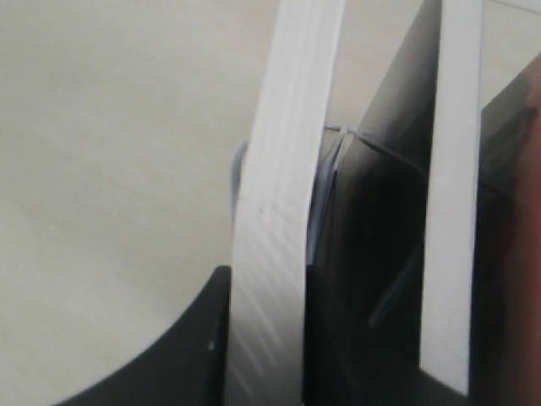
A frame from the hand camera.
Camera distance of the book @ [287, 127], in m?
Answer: 0.097 meters from the camera.
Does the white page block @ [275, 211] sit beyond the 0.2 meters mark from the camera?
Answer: no
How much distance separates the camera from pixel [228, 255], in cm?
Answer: Roughly 30.9 centimeters from the viewpoint.
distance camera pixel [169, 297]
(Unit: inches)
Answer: Close to 12.0 inches.
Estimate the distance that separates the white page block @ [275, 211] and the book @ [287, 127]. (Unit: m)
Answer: Roughly 0.020 meters.
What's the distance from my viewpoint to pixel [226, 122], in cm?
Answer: The depth is 34.0 centimeters.
